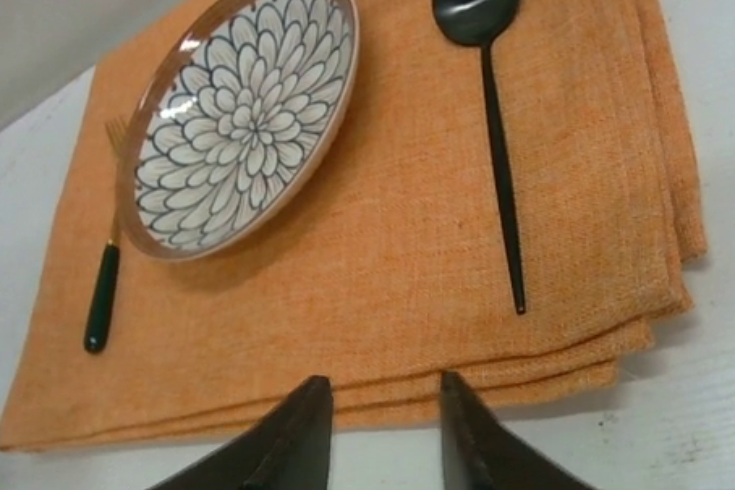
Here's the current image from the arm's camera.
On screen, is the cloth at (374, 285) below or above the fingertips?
Above.
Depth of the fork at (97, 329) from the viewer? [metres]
0.431
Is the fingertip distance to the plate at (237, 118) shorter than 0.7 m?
Yep.
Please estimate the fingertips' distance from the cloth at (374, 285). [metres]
0.165
